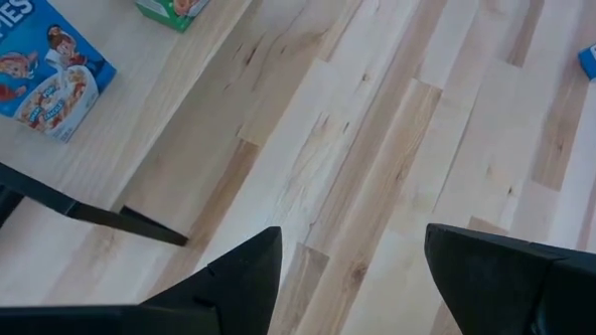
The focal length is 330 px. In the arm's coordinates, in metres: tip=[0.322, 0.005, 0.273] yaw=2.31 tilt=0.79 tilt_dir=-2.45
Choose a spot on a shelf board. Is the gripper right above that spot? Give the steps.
Shelf board: at (160, 58)
Going straight down, the gripper lands at: (322, 308)
Offset right in the image ~ -0.140 m
Offset up in the image ~ 0.179 m
Image right, in the arm's axes = (cos(yaw), sin(yaw)) = (cos(2.31), sin(2.31)) = (-0.674, 0.739)
Image up, in the arm's axes = (-sin(yaw), cos(yaw)) = (-0.739, -0.674)
Move = offset right * image right + offset up * image up = -0.140 * (-0.674, 0.739) + 0.179 * (-0.739, -0.674) = (-0.038, -0.224) m
Target = tip + move = (0.322, 0.005) + (-0.038, -0.224) = (0.284, -0.219) m
Distance to move = sqrt((-0.038)**2 + (-0.224)**2) = 0.227 m
Lined up (within 0.02 m)? 0.227 >= 0.02, so no
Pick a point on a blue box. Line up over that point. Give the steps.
Blue box: at (54, 71)
Going straight down, the gripper lands at: (322, 308)
Offset right in the image ~ -0.183 m
Offset up in the image ~ 0.129 m
Image right, in the arm's axes = (cos(yaw), sin(yaw)) = (cos(2.31), sin(2.31)) = (-0.674, 0.739)
Image up, in the arm's axes = (-sin(yaw), cos(yaw)) = (-0.739, -0.674)
Move = offset right * image right + offset up * image up = -0.183 * (-0.674, 0.739) + 0.129 * (-0.739, -0.674) = (0.028, -0.222) m
Target = tip + move = (0.322, 0.005) + (0.028, -0.222) = (0.350, -0.217) m
Distance to move = sqrt(0.028**2 + (-0.222)**2) = 0.224 m
Already lined up (within 0.02 m)? 0.224 >= 0.02, so no
